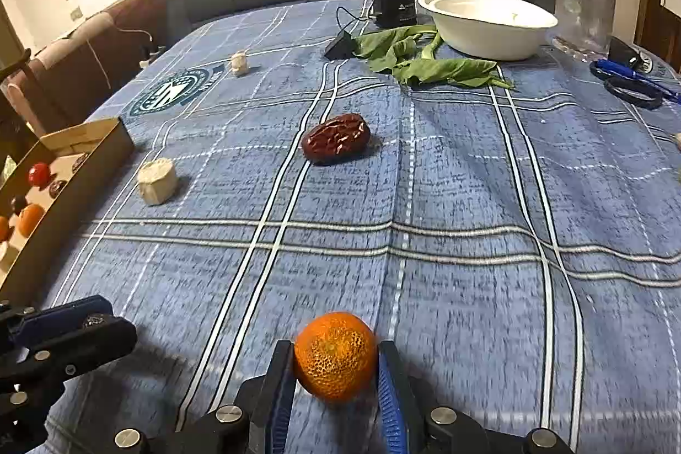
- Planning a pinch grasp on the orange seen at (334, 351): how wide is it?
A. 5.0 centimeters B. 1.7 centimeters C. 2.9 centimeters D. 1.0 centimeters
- C
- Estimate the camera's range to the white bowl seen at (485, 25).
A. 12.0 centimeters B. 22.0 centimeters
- B
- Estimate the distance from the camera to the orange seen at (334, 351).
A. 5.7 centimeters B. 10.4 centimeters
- B
